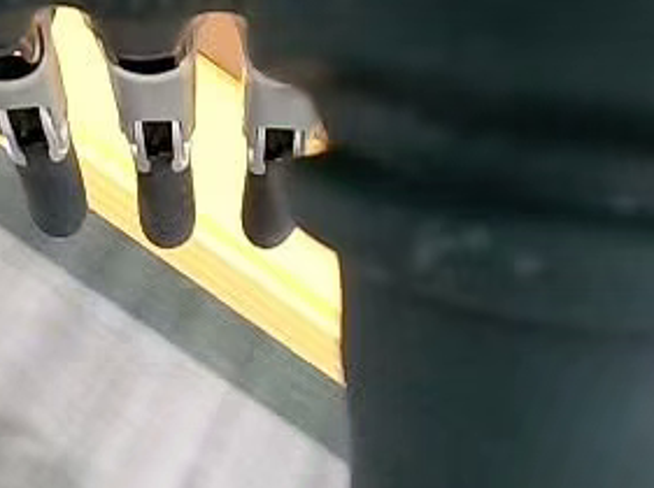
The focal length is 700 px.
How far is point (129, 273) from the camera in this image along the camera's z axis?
2.309 ft

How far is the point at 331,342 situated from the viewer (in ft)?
1.776

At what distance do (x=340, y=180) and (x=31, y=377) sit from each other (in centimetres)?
61.1

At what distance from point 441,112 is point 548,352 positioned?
0.064 ft

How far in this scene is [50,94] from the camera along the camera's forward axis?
0.439ft

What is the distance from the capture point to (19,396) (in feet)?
1.912

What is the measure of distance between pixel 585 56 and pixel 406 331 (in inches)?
0.88

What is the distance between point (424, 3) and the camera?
0.179ft

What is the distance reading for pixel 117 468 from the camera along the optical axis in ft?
1.963

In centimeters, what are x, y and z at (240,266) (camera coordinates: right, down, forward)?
(-6.4, 1.7, 51.5)

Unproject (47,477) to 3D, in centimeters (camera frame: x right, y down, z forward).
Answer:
(-24.1, 20.1, 56.2)

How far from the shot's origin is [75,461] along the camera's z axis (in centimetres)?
58.1

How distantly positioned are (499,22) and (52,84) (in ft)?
0.341

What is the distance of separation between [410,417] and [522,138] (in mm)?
23

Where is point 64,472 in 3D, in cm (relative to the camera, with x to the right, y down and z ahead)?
(-23.0, 20.0, 57.1)

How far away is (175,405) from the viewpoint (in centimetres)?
66.0

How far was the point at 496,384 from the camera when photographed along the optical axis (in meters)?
0.053
